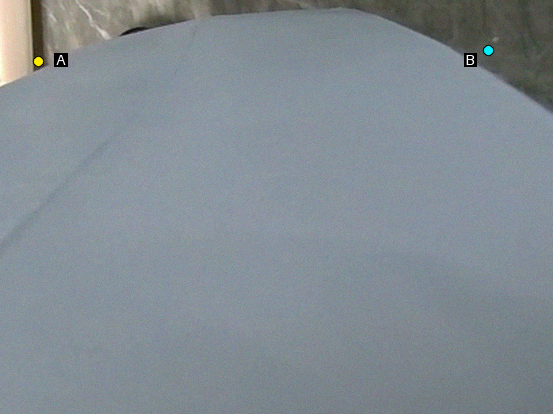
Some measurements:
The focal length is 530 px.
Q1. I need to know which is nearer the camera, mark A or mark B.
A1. mark B

